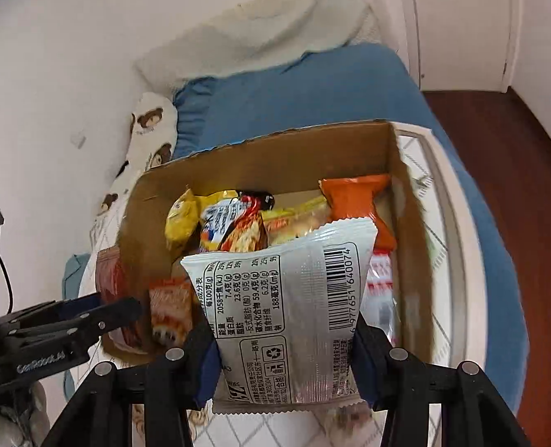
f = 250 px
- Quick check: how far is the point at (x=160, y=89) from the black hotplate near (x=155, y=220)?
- The camera can't see the black hotplate from here.
- From this vantage point, how far off is the silver packet near (x=287, y=305)?
- 3.5 inches
